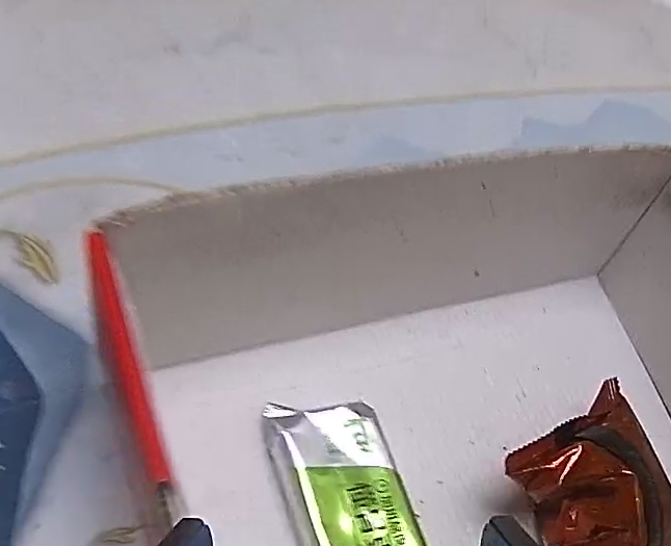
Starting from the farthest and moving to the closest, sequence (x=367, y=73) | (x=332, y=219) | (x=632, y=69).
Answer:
1. (x=632, y=69)
2. (x=367, y=73)
3. (x=332, y=219)

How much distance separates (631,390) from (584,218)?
0.096 meters

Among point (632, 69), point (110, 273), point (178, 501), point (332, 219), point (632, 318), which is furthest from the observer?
point (632, 69)

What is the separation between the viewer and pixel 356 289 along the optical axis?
34.7cm

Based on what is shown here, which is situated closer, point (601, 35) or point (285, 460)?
point (285, 460)

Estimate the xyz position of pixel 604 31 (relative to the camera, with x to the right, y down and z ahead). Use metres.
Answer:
(0.218, -0.201, 0.592)

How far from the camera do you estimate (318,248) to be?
1.020ft

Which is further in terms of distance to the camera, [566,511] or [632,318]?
[632,318]

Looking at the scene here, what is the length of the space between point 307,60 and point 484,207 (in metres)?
0.203

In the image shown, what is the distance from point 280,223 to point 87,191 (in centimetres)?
15.0

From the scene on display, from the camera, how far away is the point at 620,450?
29.5cm

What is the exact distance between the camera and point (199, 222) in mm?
270

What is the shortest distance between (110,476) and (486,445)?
6.71 inches

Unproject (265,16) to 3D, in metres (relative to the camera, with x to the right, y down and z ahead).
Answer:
(-0.047, -0.173, 0.503)

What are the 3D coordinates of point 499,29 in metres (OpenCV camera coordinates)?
(0.121, -0.183, 0.555)

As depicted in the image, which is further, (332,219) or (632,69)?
(632,69)

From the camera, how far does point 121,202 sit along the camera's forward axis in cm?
39.0

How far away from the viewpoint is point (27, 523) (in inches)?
11.34

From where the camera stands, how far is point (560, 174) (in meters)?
0.332

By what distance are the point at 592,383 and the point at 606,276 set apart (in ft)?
0.219

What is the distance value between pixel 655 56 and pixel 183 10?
37.8 cm

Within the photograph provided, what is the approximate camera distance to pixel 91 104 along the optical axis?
425 millimetres

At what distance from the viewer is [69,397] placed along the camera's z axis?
1.062 feet
